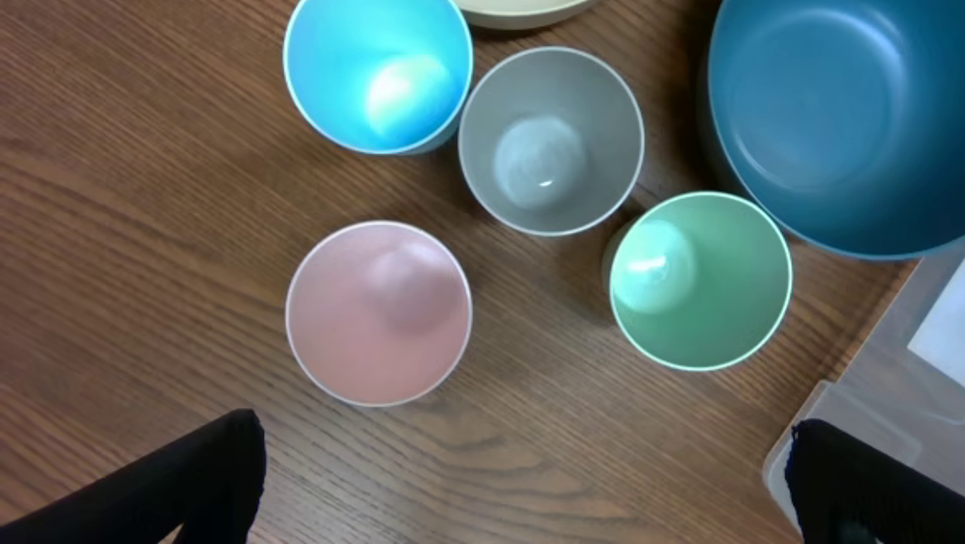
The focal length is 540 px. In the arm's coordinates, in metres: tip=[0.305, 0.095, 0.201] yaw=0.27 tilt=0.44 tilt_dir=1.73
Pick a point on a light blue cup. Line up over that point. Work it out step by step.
Light blue cup: pixel (375, 47)
Going straight down, the gripper lands at: (510, 299)
Error right in the image: about -0.072 m
Error up in the image: about 0.133 m
Image right, in the arm's axes = (cos(yaw), sin(yaw)) = (cos(0.27), sin(0.27)) = (0.964, 0.267)
Image up, in the arm's axes = (-sin(yaw), cos(yaw)) = (-0.267, 0.964)
Move = error right * image right + error up * image up = -0.072 * (0.964, 0.267) + 0.133 * (-0.267, 0.964) = (-0.105, 0.109) m
Target = tip + move = (0.305, 0.095) + (-0.105, 0.109) = (0.200, 0.204) m
Distance to move = sqrt((-0.105)^2 + 0.109^2) = 0.151 m
Lined up already (within 0.02 m)? 0.151 >= 0.02, so no
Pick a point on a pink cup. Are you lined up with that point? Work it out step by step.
Pink cup: pixel (380, 311)
Going straight down, the gripper lands at: (510, 299)
Error right in the image: about -0.071 m
Error up in the image: about -0.006 m
Image right, in the arm's axes = (cos(yaw), sin(yaw)) = (cos(0.27), sin(0.27)) = (0.964, 0.267)
Image up, in the arm's axes = (-sin(yaw), cos(yaw)) = (-0.267, 0.964)
Move = error right * image right + error up * image up = -0.071 * (0.964, 0.267) + (-0.006) * (-0.267, 0.964) = (-0.067, -0.025) m
Target = tip + move = (0.305, 0.095) + (-0.067, -0.025) = (0.238, 0.070) m
Distance to move = sqrt((-0.067)^2 + (-0.025)^2) = 0.072 m
Lined up (within 0.02 m)? 0.072 >= 0.02, so no
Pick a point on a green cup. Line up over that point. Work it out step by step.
Green cup: pixel (699, 263)
Going straight down, the gripper lands at: (510, 299)
Error right in the image: about 0.106 m
Error up in the image: about 0.023 m
Image right, in the arm's axes = (cos(yaw), sin(yaw)) = (cos(0.27), sin(0.27)) = (0.964, 0.267)
Image up, in the arm's axes = (-sin(yaw), cos(yaw)) = (-0.267, 0.964)
Move = error right * image right + error up * image up = 0.106 * (0.964, 0.267) + 0.023 * (-0.267, 0.964) = (0.096, 0.050) m
Target = tip + move = (0.305, 0.095) + (0.096, 0.050) = (0.401, 0.145) m
Distance to move = sqrt(0.096^2 + 0.050^2) = 0.108 m
Lined up already (within 0.02 m)? 0.108 >= 0.02, so no
